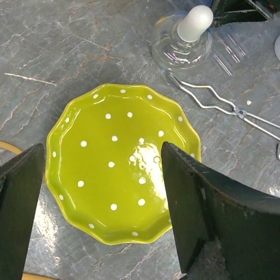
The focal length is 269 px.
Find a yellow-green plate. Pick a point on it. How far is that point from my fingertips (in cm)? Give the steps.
Where the fingertips would meet: pixel (102, 150), depth: about 14.9 cm
Yellow-green plate: pixel (119, 157), depth: about 33.8 cm
Forward = object depth - fingertip depth = 33.8 - 14.9 = 18.9 cm
Right of the fingertips: about 1.9 cm
Down from the fingertips: about 3.2 cm
Distance = sqrt(forward^2 + right^2 + down^2) = sqrt(18.9^2 + 1.9^2 + 3.2^2) = 19.3 cm
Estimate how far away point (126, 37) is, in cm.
38.2
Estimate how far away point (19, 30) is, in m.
0.37
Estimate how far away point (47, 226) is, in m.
0.32
